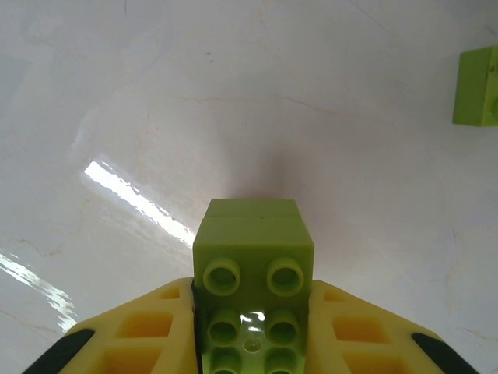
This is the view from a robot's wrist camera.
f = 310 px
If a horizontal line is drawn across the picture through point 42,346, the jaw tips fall above it.
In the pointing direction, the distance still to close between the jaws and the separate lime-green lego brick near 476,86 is 6.5 centimeters.
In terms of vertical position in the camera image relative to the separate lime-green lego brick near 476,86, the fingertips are further down.
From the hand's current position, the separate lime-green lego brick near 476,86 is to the right.
